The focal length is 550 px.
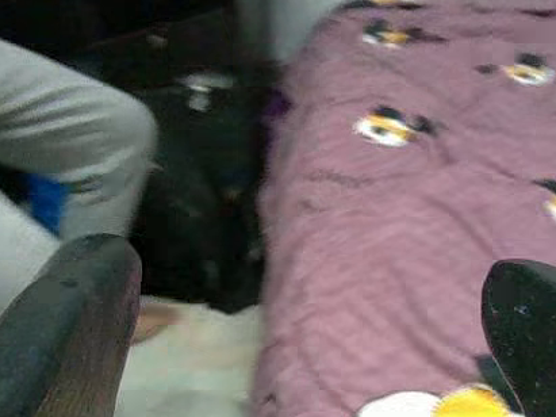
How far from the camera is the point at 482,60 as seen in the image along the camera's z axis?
1.105 metres

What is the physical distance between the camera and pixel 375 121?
0.929m

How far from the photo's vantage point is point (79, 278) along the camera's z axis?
0.079 m

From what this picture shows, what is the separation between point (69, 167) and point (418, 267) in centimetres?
58.0

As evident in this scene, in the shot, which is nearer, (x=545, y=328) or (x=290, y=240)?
(x=545, y=328)

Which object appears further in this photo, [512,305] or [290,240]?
[290,240]

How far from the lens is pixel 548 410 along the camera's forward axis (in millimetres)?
80

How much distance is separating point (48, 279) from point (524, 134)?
0.904m

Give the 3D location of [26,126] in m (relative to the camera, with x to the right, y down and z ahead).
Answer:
(-0.371, -0.120, 0.819)

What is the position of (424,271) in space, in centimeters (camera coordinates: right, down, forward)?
(16.2, 7.0, 61.3)

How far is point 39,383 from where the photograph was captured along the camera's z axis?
6.0cm

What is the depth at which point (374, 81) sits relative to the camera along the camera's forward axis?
1.043m

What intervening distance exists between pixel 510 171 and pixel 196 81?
0.657 meters

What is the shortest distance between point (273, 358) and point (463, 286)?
8.54 inches

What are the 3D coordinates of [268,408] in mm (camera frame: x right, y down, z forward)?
(-9, 189, 514)

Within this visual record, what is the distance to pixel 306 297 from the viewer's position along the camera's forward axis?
59.5 centimetres

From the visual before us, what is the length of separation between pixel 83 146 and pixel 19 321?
2.834 feet

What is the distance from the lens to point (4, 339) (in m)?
0.064

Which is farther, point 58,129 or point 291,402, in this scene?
point 58,129

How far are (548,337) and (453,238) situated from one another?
598 millimetres

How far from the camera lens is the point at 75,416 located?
7.0cm

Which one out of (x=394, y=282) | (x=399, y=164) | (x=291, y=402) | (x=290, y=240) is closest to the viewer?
(x=291, y=402)

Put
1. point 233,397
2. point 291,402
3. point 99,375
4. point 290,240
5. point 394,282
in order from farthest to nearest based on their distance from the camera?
point 233,397
point 290,240
point 394,282
point 291,402
point 99,375
